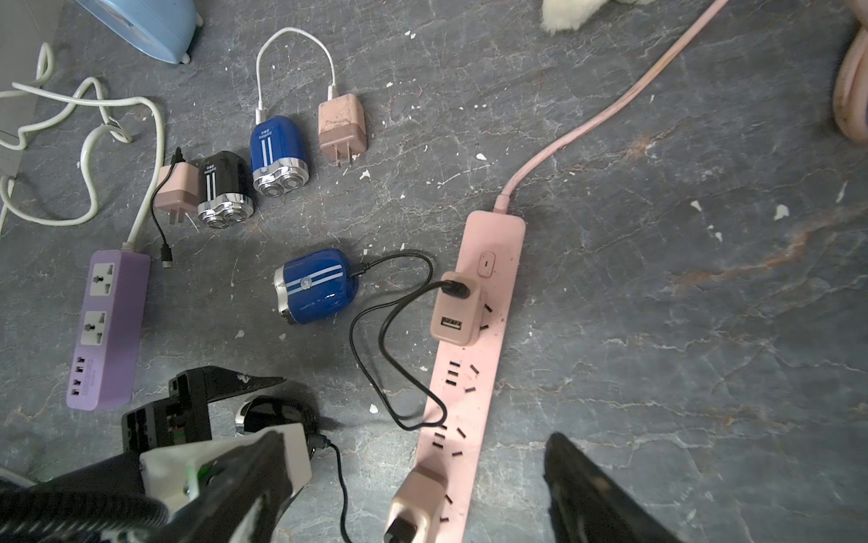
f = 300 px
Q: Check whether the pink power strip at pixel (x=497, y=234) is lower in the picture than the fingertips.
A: No.
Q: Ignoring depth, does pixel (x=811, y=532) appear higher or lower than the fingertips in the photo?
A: In the photo, pixel (x=811, y=532) appears lower than the fingertips.
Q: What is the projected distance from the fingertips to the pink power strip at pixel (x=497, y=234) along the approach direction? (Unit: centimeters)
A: Looks like 15.5 cm.
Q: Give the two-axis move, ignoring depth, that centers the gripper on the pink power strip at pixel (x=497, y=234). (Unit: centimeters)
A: You'd go 5.8 cm to the right and 0.9 cm up.
